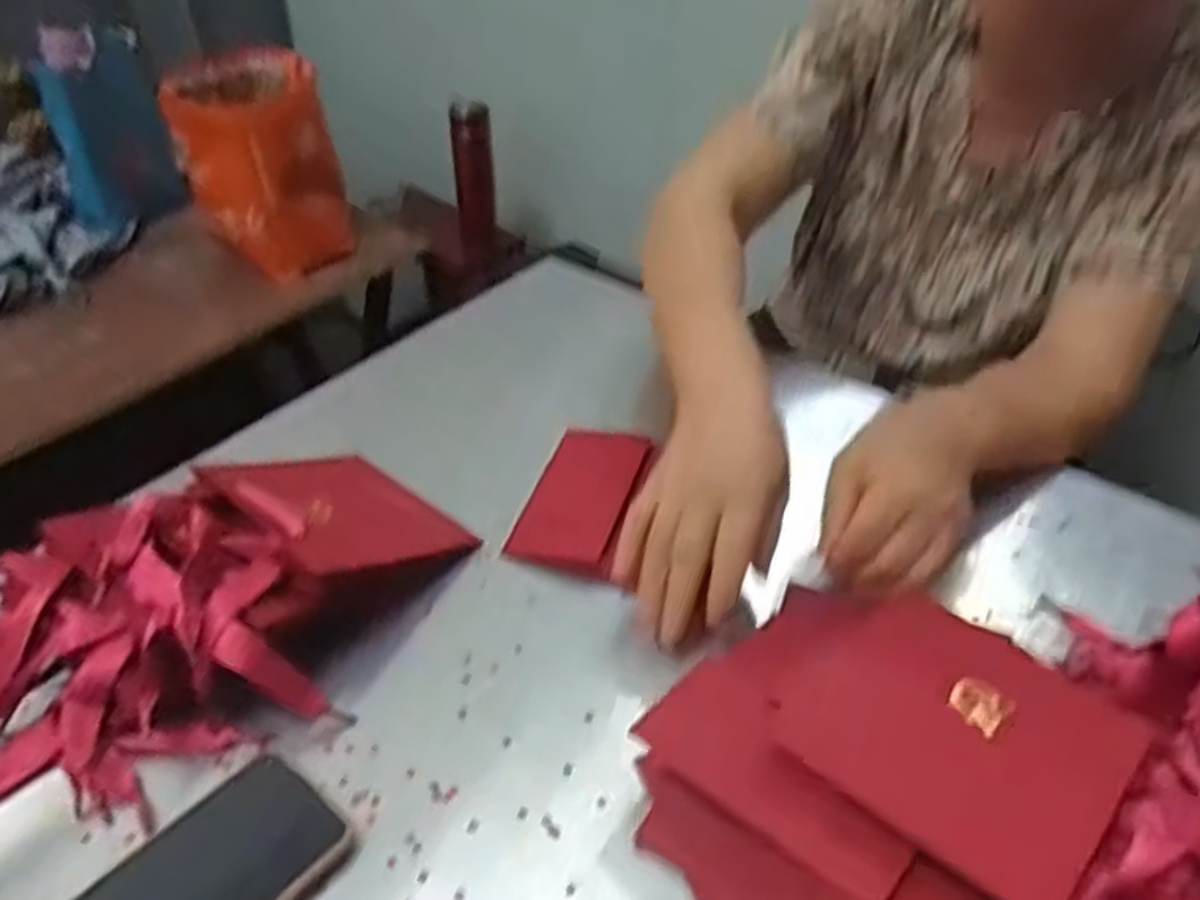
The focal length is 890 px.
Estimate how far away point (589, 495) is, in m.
0.618
